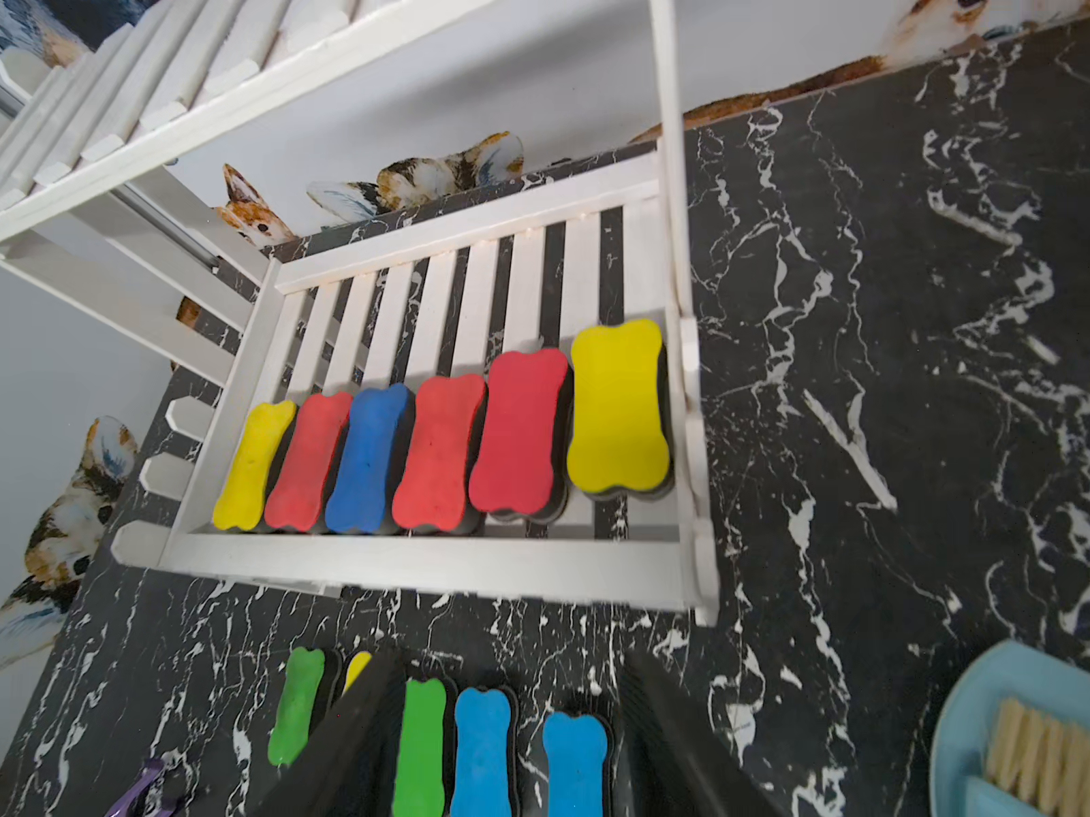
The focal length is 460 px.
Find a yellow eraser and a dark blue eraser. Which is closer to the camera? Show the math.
Yellow eraser: at (621, 446), depth ~ 17.8 cm
Dark blue eraser: at (380, 427), depth ~ 22.8 cm
Depths: 17.8 < 22.8
Closer to the camera: yellow eraser
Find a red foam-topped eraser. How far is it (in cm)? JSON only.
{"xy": [294, 506], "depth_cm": 23.2}
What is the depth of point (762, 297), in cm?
33.9
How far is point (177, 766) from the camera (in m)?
0.383
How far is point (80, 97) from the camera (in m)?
0.202
